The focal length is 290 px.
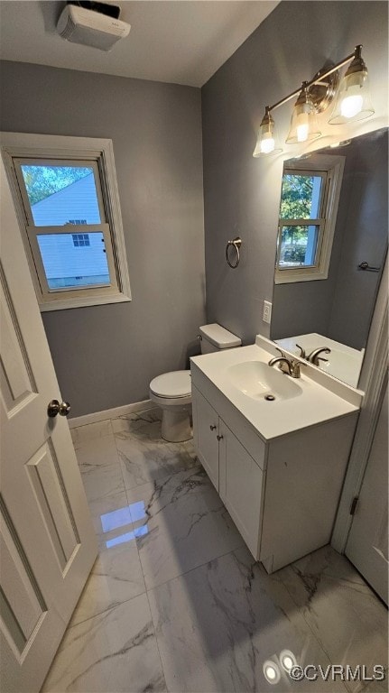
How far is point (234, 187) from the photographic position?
175 cm

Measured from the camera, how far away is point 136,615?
118cm

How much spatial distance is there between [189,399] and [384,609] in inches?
53.0

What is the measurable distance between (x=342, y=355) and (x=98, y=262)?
1758 millimetres

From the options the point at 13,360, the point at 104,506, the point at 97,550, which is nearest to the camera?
the point at 13,360

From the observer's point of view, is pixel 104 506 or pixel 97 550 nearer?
pixel 97 550

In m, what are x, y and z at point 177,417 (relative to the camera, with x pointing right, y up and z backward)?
(-0.13, -0.52, -2.12)

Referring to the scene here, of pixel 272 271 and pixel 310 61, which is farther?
pixel 272 271

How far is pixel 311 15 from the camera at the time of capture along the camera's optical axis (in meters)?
1.08

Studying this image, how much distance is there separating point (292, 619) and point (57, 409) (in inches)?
49.2

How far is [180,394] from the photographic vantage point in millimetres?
1975

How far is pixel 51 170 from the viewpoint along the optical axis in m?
1.87

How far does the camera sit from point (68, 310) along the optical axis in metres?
2.07

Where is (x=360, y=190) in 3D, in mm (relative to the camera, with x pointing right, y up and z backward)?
(610, 572, -1052)

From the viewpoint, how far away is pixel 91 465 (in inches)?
78.3

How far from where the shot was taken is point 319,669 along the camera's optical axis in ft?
3.36

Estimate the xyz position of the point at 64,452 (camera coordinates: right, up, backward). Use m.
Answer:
(-0.51, -0.41, -1.12)

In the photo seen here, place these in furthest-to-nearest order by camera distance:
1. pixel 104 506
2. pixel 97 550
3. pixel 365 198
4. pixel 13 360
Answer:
1. pixel 104 506
2. pixel 97 550
3. pixel 365 198
4. pixel 13 360

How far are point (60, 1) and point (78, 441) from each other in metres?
2.42

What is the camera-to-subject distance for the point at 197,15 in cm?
127

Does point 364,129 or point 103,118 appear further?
point 103,118

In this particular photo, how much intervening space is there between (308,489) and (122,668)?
943mm

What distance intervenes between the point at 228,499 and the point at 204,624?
0.47 meters
